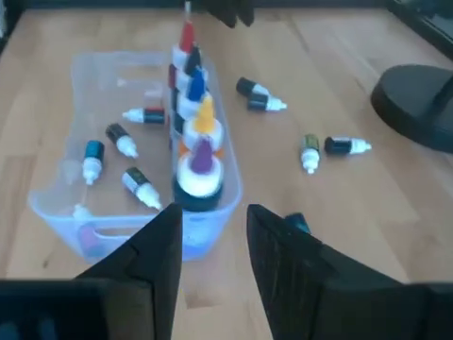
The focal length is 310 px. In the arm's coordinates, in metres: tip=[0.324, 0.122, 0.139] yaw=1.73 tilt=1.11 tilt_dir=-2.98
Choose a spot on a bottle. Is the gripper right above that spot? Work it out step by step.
Bottle: pixel (310, 154)
Spot straight below the gripper: (201, 339)
Offset right in the picture ≈ 0.117 m
Offset up in the picture ≈ 0.171 m
Picture right, in the arm's axes = (cos(yaw), sin(yaw)) = (cos(1.73), sin(1.73)) = (-0.159, 0.987)
Picture up, in the arm's axes = (-sin(yaw), cos(yaw)) = (-0.987, -0.159)
Move = offset right × picture right + offset up × picture up = 0.117 × (-0.159, 0.987) + 0.171 × (-0.987, -0.159) = (-0.187, 0.088) m
Target = tip + move = (0.324, 0.122) + (-0.187, 0.088) = (0.137, 0.210) m
Length of the move = √((-0.187)² + 0.088²) = 0.207 m
Lined up (within 0.02 m)? 0.207 ≥ 0.02, so no
